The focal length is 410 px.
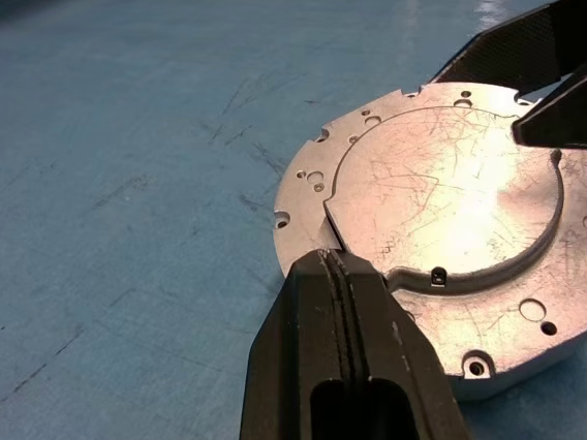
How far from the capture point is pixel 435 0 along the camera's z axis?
14.23 inches

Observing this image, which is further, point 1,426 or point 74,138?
point 74,138

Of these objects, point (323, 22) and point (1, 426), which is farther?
point (323, 22)

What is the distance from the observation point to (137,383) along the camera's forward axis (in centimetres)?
12.3

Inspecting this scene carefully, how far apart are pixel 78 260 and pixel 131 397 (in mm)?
68

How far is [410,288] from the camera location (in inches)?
3.95

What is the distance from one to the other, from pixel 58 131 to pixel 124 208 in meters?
0.096

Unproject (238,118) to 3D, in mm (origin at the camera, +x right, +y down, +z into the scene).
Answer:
(-32, -58, 233)

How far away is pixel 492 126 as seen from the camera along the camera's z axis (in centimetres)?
11.9

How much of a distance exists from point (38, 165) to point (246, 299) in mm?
151

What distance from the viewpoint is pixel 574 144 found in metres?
0.107

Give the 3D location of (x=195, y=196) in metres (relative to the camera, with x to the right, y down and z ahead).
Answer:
(-0.044, -0.010, 0.185)

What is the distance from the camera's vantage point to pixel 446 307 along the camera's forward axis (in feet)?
0.314

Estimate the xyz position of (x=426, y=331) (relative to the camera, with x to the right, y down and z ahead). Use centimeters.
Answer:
(3.0, 2.6, 9.3)

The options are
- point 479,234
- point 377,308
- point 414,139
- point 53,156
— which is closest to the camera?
point 377,308

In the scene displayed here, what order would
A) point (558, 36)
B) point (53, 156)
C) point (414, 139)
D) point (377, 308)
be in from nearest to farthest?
point (377, 308)
point (414, 139)
point (558, 36)
point (53, 156)

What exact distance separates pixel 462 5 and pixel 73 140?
1.066ft

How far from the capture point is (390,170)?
11.7 cm

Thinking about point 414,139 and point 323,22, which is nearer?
point 414,139

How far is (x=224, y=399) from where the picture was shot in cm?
11.7

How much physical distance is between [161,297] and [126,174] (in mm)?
85

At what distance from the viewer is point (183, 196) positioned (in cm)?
18.6
